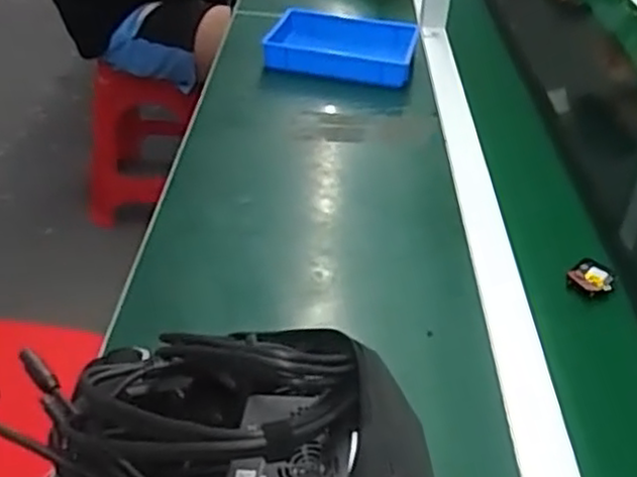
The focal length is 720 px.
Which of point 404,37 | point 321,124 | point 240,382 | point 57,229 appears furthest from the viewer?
point 57,229

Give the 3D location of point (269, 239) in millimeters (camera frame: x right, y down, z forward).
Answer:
(-44, 0, 687)

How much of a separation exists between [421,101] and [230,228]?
0.344m

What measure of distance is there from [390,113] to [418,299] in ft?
1.143

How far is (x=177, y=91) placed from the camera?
5.326ft

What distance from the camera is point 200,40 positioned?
4.837 ft

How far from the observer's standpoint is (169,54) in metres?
1.485

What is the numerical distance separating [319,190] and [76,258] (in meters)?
1.113

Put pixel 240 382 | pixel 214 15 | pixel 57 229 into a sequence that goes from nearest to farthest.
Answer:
pixel 240 382
pixel 214 15
pixel 57 229

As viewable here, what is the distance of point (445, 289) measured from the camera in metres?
0.605

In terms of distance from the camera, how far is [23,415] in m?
0.892

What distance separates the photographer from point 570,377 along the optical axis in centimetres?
63.0

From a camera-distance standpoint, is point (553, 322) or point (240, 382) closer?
point (240, 382)

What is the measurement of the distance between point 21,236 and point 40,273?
9.6 centimetres

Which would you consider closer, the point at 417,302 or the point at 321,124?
the point at 417,302

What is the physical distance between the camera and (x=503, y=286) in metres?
1.344

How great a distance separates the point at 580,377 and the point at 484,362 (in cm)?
13.2

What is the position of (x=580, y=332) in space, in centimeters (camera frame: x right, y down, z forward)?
(23.4, 8.3, 62.6)

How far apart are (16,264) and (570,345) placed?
1417mm

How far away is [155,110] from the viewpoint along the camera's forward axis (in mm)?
1859

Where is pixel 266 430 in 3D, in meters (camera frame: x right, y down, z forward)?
(-0.023, 0.087, 0.334)

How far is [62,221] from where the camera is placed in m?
1.717

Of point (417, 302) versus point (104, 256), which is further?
point (104, 256)
